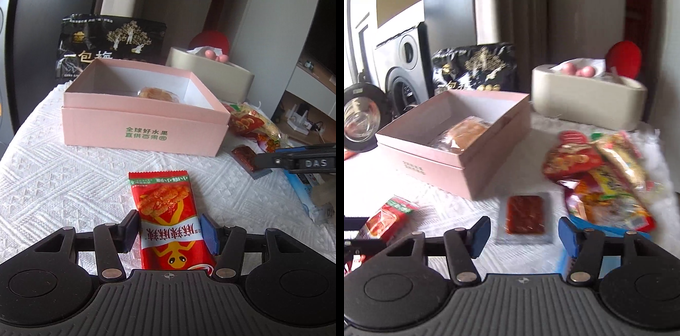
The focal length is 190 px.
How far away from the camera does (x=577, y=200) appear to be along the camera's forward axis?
20.5 centimetres

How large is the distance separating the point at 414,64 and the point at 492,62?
0.600 m

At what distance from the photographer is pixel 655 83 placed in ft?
2.130

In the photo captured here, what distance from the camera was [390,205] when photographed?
0.700 ft

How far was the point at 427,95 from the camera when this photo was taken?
81.4cm

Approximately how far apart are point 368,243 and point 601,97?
0.415m

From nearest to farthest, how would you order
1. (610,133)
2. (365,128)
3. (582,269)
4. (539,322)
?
(539,322) → (582,269) → (610,133) → (365,128)

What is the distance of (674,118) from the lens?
0.662 meters

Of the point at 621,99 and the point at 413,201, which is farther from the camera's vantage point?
the point at 621,99

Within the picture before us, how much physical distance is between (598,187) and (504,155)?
14.1 centimetres

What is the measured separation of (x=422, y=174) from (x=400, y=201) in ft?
0.163

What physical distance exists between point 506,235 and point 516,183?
77 mm

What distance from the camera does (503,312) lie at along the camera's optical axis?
41 mm

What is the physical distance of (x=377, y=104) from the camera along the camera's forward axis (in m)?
0.998

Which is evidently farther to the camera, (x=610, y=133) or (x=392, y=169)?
(x=610, y=133)

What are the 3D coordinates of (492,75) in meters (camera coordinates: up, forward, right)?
(0.207, 0.396, -0.046)

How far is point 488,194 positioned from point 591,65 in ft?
1.130

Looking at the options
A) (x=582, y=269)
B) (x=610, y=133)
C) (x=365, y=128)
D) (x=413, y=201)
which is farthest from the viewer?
(x=365, y=128)

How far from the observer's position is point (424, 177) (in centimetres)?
25.2

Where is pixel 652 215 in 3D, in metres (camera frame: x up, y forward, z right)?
(-0.059, 0.190, 0.176)

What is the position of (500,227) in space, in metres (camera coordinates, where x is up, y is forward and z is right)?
(-0.064, 0.201, -0.013)

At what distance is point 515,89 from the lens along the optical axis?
400 millimetres

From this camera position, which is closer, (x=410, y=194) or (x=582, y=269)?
(x=582, y=269)
